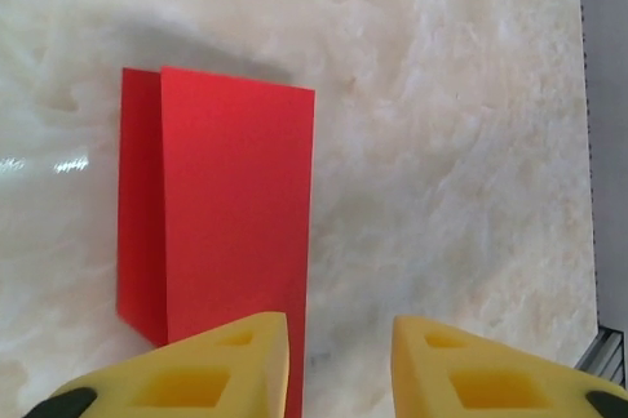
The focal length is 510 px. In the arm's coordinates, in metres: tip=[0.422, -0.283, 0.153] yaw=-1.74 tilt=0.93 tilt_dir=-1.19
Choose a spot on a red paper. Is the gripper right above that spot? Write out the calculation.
Red paper: at (217, 132)
Going straight down, the gripper lands at: (60, 239)
Error right in the image ≈ 0.032 m
Error up in the image ≈ 0.040 m
Image right, in the arm's axes = (cos(yaw), sin(yaw)) = (cos(-1.74), sin(-1.74)) = (-0.168, -0.986)
Image up, in the arm's axes = (-sin(yaw), cos(yaw)) = (0.986, -0.168)
Move = error right · image right + error up · image up = 0.032 · (-0.168, -0.986) + 0.040 · (0.986, -0.168) = (0.034, -0.038) m
Goal = tip + move = (0.422, -0.283) + (0.034, -0.038) = (0.456, -0.321) m
Length of the move = √(0.034² + (-0.038)²) = 0.051 m
Lined up (within 0.02 m)? 0.051 ≥ 0.02, so no
